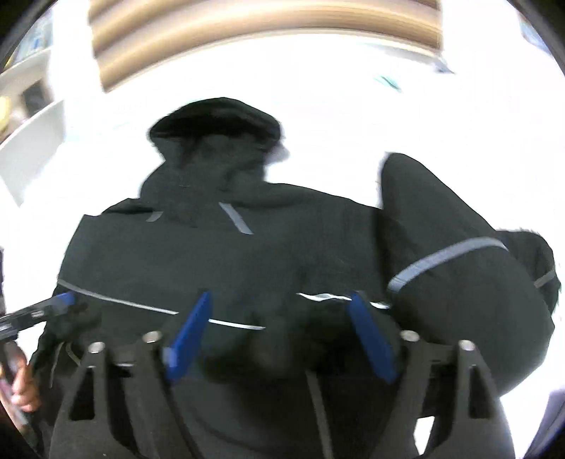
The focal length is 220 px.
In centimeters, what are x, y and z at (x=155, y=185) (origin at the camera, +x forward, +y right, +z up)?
(30.6, -21.2, 8.5)

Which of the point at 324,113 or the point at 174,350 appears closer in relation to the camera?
the point at 174,350

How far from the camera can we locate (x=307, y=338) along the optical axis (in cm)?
17.1

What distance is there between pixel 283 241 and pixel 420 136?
0.41 metres

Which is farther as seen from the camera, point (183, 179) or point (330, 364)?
point (183, 179)

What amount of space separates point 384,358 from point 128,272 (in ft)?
0.96

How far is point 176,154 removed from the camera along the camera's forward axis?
1.135ft

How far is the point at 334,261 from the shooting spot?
21.9cm

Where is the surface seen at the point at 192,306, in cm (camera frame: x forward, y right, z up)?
(9.3, -4.3, -3.3)

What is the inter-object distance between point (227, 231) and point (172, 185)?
134 millimetres

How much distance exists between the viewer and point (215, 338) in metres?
0.18

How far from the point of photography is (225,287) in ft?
0.70

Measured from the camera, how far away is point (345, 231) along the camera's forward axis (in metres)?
0.24

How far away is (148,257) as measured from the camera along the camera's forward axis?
0.24 m

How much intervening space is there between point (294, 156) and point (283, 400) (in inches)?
14.12

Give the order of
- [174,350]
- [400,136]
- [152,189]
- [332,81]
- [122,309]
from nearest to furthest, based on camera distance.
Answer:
[174,350] → [122,309] → [152,189] → [400,136] → [332,81]

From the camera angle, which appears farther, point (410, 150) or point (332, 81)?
point (332, 81)

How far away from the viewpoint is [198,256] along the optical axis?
0.786 feet

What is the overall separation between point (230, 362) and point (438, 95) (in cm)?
75.5

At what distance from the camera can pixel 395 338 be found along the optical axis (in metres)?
0.07

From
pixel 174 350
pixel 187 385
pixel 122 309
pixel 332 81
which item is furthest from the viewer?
pixel 332 81

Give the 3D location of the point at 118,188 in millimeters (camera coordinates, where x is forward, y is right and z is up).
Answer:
(383, -378, 112)

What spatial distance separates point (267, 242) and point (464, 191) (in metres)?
0.34
